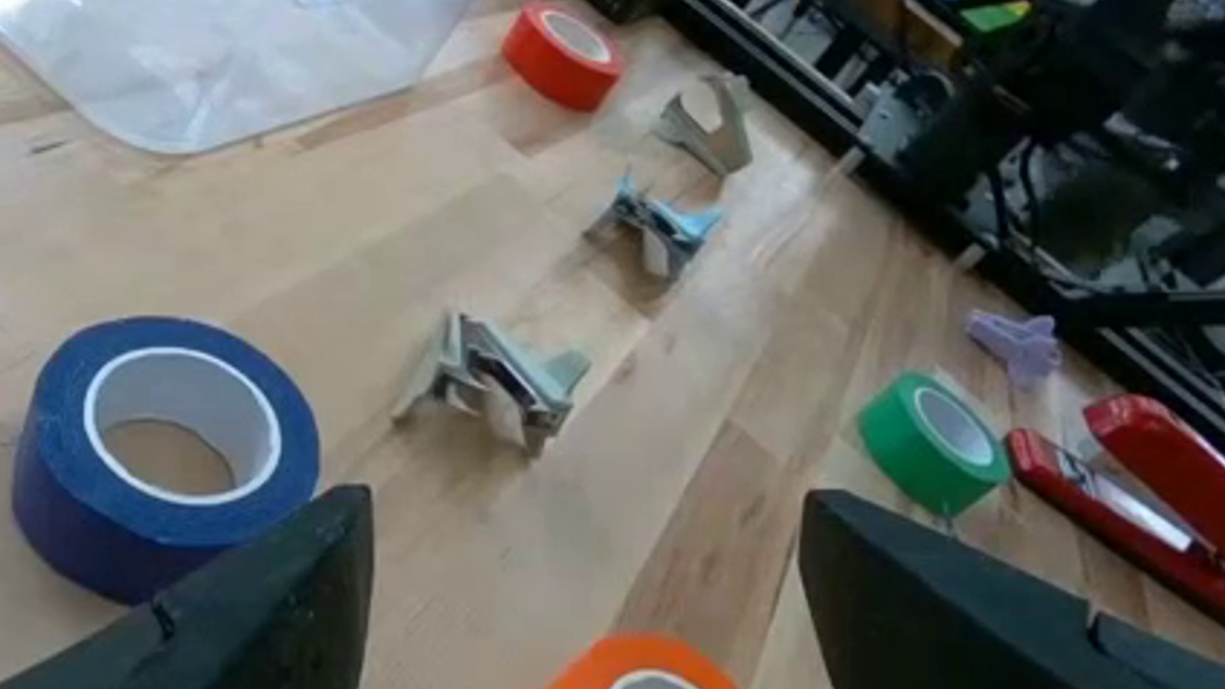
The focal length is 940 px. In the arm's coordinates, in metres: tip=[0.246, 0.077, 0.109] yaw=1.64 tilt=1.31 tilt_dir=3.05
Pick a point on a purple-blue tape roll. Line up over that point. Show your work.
Purple-blue tape roll: pixel (123, 534)
Going straight down, the gripper lands: below the picture
Offset right in the picture ≈ -0.046 m
Offset up in the picture ≈ 0.052 m
Picture right, in the arm's axes = (cos(yaw), sin(yaw)) = (cos(1.64), sin(1.64)) = (-0.069, 0.998)
Picture up, in the arm's axes = (-sin(yaw), cos(yaw)) = (-0.998, -0.069)
Move = offset right × picture right + offset up × picture up = -0.046 × (-0.069, 0.998) + 0.052 × (-0.998, -0.069) = (-0.049, -0.049) m
Target = tip + move = (0.246, 0.077) + (-0.049, -0.049) = (0.197, 0.028) m
Distance to move = √((-0.049)² + (-0.049)²) = 0.069 m
Lined up already (within 0.02 m)? 0.069 ≥ 0.02, so no
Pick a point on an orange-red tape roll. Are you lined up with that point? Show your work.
Orange-red tape roll: pixel (644, 687)
Going straight down, the gripper lands: below the picture
Offset right in the picture ≈ 0.078 m
Offset up in the picture ≈ 0.060 m
Picture right, in the arm's axes = (cos(yaw), sin(yaw)) = (cos(1.64), sin(1.64)) = (-0.069, 0.998)
Picture up, in the arm's axes = (-sin(yaw), cos(yaw)) = (-0.998, -0.069)
Move = offset right × picture right + offset up × picture up = 0.078 × (-0.069, 0.998) + 0.060 × (-0.998, -0.069) = (-0.065, 0.074) m
Target = tip + move = (0.246, 0.077) + (-0.065, 0.074) = (0.181, 0.151) m
Distance to move = √((-0.065)² + 0.074²) = 0.098 m
Lined up (within 0.02 m)? 0.098 ≥ 0.02, so no
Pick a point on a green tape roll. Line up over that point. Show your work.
Green tape roll: pixel (933, 444)
Going straight down, the gripper lands: below the picture
Offset right in the picture ≈ 0.236 m
Offset up in the picture ≈ 0.219 m
Picture right, in the arm's axes = (cos(yaw), sin(yaw)) = (cos(1.64), sin(1.64)) = (-0.069, 0.998)
Picture up, in the arm's axes = (-sin(yaw), cos(yaw)) = (-0.998, -0.069)
Move = offset right × picture right + offset up × picture up = 0.236 × (-0.069, 0.998) + 0.219 × (-0.998, -0.069) = (-0.235, 0.220) m
Target = tip + move = (0.246, 0.077) + (-0.235, 0.220) = (0.011, 0.297) m
Distance to move = √((-0.235)² + 0.220²) = 0.322 m
Lined up already (within 0.02 m)? 0.322 ≥ 0.02, so no
